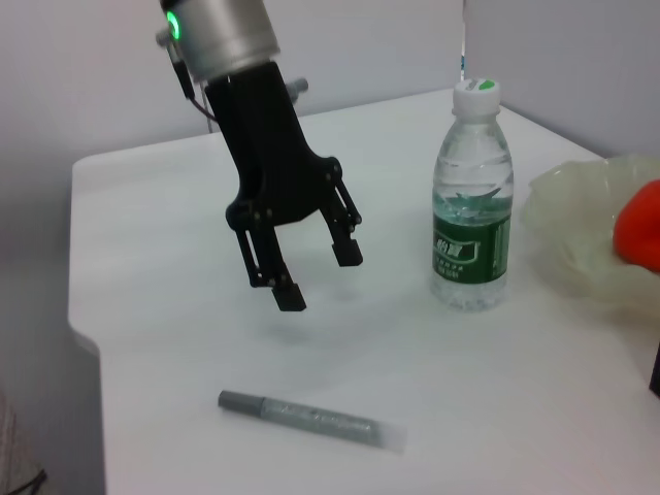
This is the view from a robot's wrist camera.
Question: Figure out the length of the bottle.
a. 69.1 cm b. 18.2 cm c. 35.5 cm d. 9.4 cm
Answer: b

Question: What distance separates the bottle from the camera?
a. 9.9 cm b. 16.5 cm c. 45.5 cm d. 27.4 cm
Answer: c

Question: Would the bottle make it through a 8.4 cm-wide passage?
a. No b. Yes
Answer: b

